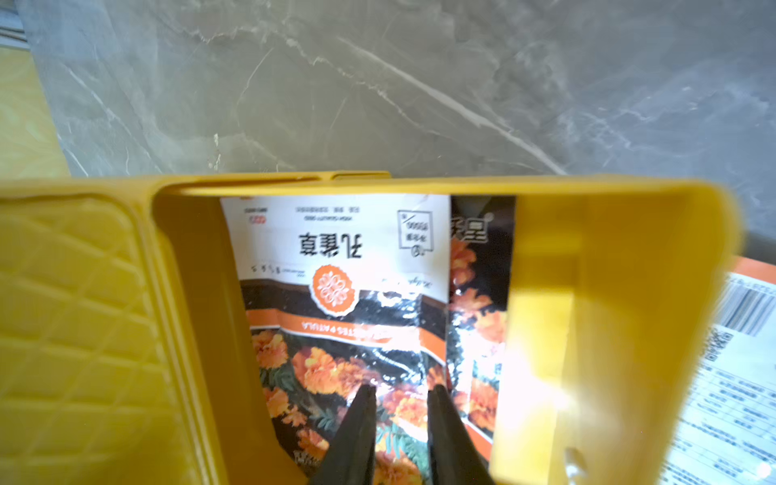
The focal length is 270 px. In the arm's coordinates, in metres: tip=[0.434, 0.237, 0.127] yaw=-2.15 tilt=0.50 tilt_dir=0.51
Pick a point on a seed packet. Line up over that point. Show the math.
Seed packet: at (340, 261)
Going straight down, the gripper lands at: (433, 332)
Error right in the picture ≈ -0.047 m
Error up in the picture ≈ 0.030 m
Picture right, in the arm's axes = (cos(yaw), sin(yaw)) = (cos(-2.15), sin(-2.15)) = (-0.547, -0.837)
Picture up, in the arm's axes = (-sin(yaw), cos(yaw)) = (0.837, -0.547)
Move = error right · picture right + error up · picture up = -0.047 · (-0.547, -0.837) + 0.030 · (0.837, -0.547) = (0.051, 0.023) m
Target = tip + move = (0.434, 0.237) + (0.051, 0.023) = (0.485, 0.260) m
Distance to move = √(0.051² + 0.023²) = 0.056 m
Lined up to begin with (within 0.02 m)? 0.056 ≥ 0.02, so no
